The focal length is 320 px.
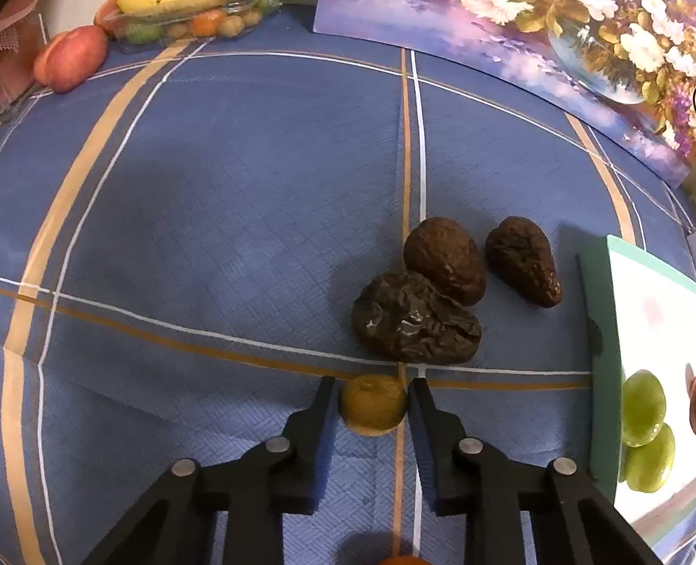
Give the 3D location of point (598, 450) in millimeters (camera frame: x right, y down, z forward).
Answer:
(149, 98, 122)

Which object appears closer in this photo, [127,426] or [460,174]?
[127,426]

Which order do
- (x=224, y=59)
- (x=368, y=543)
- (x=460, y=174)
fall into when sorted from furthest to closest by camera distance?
(x=224, y=59) > (x=460, y=174) > (x=368, y=543)

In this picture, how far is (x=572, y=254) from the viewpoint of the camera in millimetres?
177

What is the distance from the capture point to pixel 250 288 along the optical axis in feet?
0.455

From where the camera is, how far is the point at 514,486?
54mm

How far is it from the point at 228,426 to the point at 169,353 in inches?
1.66

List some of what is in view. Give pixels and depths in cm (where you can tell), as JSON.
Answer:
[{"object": "red apple", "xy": [70, 58]}, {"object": "blue plaid tablecloth", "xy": [222, 209], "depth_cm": 15.1}, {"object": "small yellowish-brown fruit", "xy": [373, 405], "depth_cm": 10.7}]

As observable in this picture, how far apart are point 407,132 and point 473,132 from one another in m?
0.057

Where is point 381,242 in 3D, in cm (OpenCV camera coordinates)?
(1.7, -2.0, 15.7)

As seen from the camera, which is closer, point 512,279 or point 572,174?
point 512,279

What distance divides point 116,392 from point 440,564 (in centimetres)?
17.6

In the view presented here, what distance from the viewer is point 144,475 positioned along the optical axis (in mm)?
99

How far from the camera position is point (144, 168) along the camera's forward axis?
6.10 inches

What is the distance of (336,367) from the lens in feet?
0.433

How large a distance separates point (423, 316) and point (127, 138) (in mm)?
222

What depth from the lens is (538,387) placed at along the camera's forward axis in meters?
0.141

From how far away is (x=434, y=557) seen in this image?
0.102 meters
